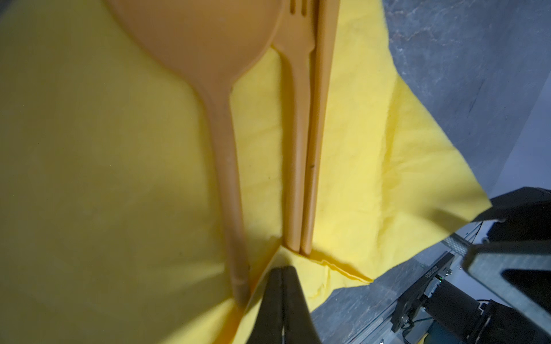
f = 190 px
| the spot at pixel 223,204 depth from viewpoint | 6.8 centimetres |
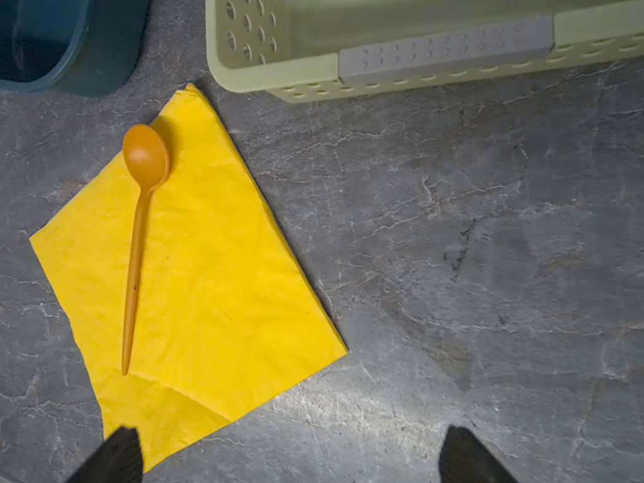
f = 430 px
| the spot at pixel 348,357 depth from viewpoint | 26.9 centimetres |
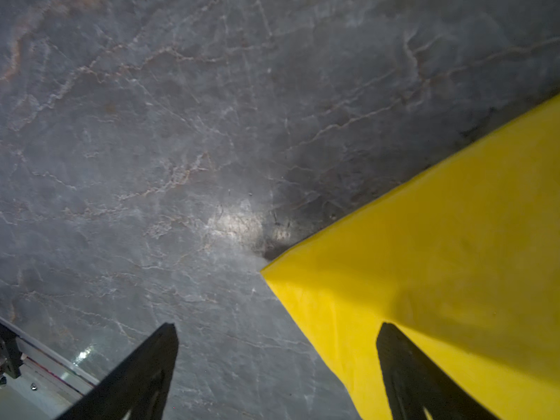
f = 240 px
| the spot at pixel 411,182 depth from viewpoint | 8.9 centimetres |
